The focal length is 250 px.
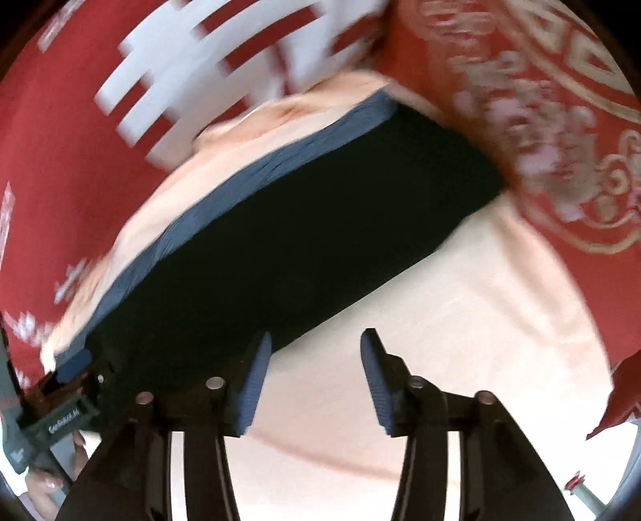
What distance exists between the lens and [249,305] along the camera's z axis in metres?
0.172

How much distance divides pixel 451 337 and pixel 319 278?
0.096 meters

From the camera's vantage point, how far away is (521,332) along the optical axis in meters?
0.126

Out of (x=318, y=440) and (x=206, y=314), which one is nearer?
(x=318, y=440)

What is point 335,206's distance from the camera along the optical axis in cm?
17.4

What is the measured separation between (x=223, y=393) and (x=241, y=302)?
0.109 metres

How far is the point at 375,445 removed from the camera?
12.9 centimetres

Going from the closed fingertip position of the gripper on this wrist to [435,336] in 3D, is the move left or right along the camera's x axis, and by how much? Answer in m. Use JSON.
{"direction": "right", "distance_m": 0.075}

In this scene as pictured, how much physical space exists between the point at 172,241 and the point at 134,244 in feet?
0.286

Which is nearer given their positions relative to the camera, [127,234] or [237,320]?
[237,320]

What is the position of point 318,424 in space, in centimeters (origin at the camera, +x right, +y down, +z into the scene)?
(0.0, 10.1, 14.2)

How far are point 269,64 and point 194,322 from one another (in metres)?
0.247

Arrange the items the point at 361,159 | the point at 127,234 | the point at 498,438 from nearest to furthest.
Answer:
the point at 498,438 < the point at 361,159 < the point at 127,234

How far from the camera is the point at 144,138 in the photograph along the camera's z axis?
17.6 centimetres

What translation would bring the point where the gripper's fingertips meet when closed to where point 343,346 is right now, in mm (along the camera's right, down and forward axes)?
(15, 11, 26)

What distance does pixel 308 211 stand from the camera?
7.05 inches

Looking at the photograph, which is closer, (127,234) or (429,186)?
(429,186)

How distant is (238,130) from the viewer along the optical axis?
213 mm

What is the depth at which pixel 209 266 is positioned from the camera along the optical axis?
0.632 feet

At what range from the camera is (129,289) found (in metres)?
0.230

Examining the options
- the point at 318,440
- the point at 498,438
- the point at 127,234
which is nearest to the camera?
the point at 498,438

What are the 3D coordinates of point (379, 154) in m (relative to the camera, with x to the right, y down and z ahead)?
(0.049, -0.094, 0.178)

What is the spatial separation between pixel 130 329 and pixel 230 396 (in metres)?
0.226

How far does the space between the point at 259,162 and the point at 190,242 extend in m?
0.098

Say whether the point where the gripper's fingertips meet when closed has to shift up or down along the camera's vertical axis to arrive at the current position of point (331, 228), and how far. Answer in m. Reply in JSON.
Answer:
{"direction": "up", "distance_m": 0.067}

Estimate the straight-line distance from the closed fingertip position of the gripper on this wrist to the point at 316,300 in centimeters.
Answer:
3.6

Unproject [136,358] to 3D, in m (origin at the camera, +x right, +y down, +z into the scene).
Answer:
(-0.188, 0.090, 0.195)
